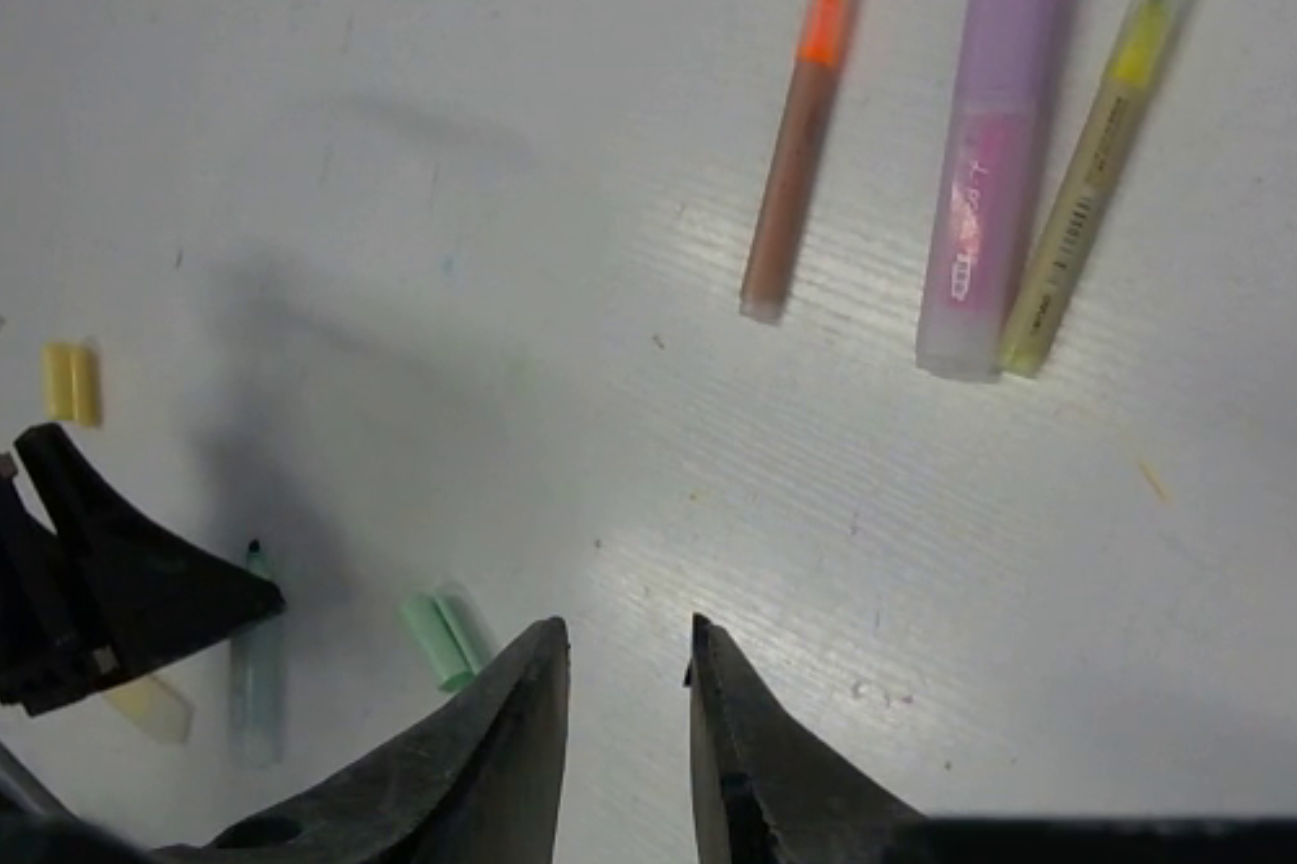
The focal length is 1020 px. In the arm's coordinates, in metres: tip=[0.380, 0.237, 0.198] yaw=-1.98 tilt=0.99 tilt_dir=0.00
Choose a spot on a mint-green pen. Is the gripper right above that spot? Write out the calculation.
Mint-green pen: at (258, 652)
Going straight down, the gripper lands at: (968, 580)
Error right in the image: about -0.325 m
Error up in the image: about -0.044 m
Image right, in the arm's axes = (cos(yaw), sin(yaw)) = (cos(-1.98), sin(-1.98)) = (-0.398, -0.917)
Image up, in the arm's axes = (-sin(yaw), cos(yaw)) = (0.917, -0.398)
Move = error right * image right + error up * image up = -0.325 * (-0.398, -0.917) + (-0.044) * (0.917, -0.398) = (0.089, 0.316) m
Target = tip + move = (0.380, 0.237) + (0.089, 0.316) = (0.469, 0.553) m
Distance to move = sqrt(0.089^2 + 0.316^2) = 0.328 m
Lined up (within 0.02 m)? 0.328 >= 0.02, so no
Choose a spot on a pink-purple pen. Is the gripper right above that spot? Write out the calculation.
Pink-purple pen: at (989, 185)
Going straight down, the gripper lands at: (968, 580)
Error right in the image: about 0.011 m
Error up in the image: about 0.111 m
Image right, in the arm's axes = (cos(yaw), sin(yaw)) = (cos(-1.98), sin(-1.98)) = (-0.398, -0.917)
Image up, in the arm's axes = (-sin(yaw), cos(yaw)) = (0.917, -0.398)
Move = error right * image right + error up * image up = 0.011 * (-0.398, -0.917) + 0.111 * (0.917, -0.398) = (0.097, -0.054) m
Target = tip + move = (0.380, 0.237) + (0.097, -0.054) = (0.477, 0.183) m
Distance to move = sqrt(0.097^2 + (-0.054)^2) = 0.111 m
Lined up (within 0.02 m)? 0.111 >= 0.02, so no
